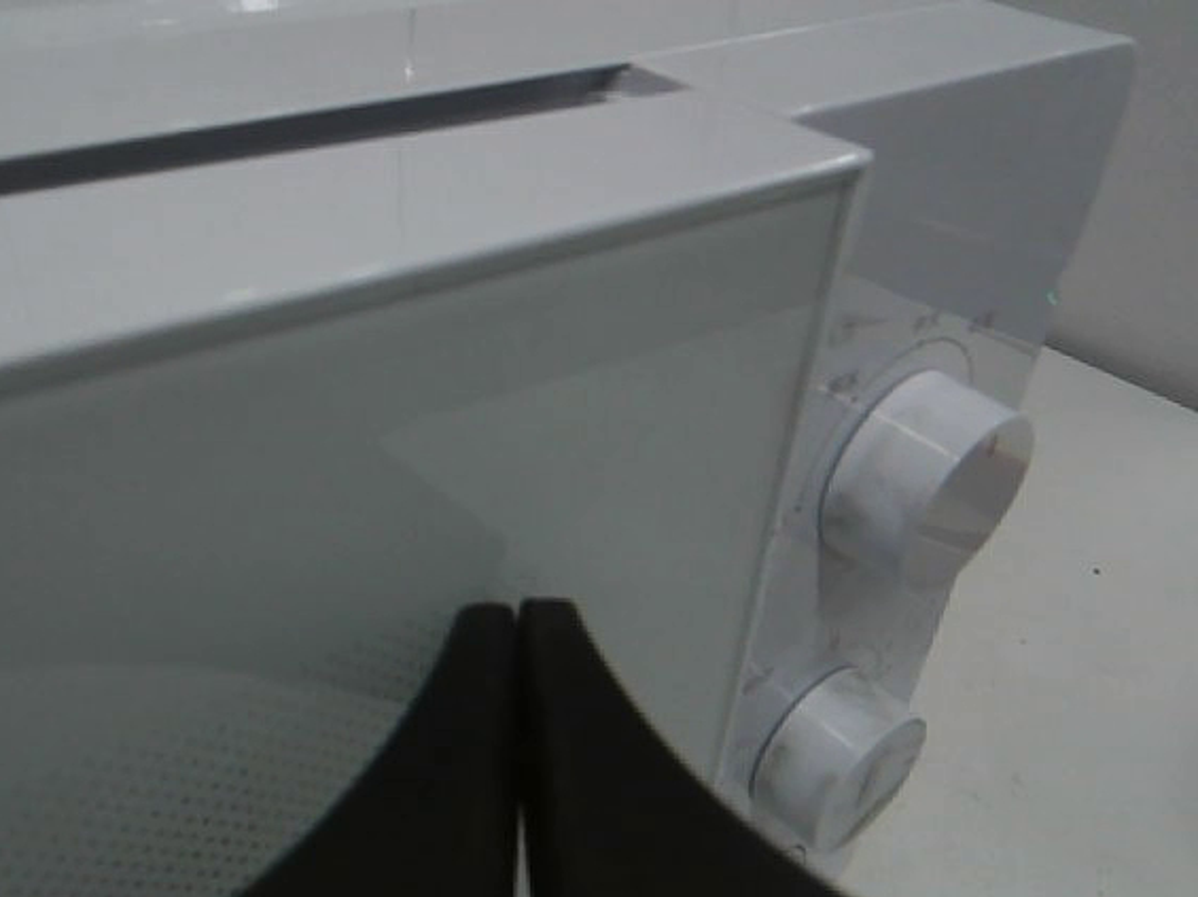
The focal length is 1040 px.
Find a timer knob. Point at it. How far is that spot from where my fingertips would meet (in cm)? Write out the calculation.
Where the fingertips would meet: pixel (514, 737), depth ≈ 12.1 cm
Timer knob: pixel (842, 753), depth ≈ 26.4 cm
Ahead = object depth - fingertip depth = 26.4 - 12.1 = 14.3 cm
Right of the fingertips ≈ 8.2 cm
Down from the fingertips ≈ 4.1 cm
Total distance = sqrt(ahead^2 + right^2 + down^2) = sqrt(14.3^2 + 8.2^2 + 4.1^2) = 17.0 cm
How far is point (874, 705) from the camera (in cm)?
27.7
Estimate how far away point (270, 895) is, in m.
0.066
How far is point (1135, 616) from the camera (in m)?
0.440
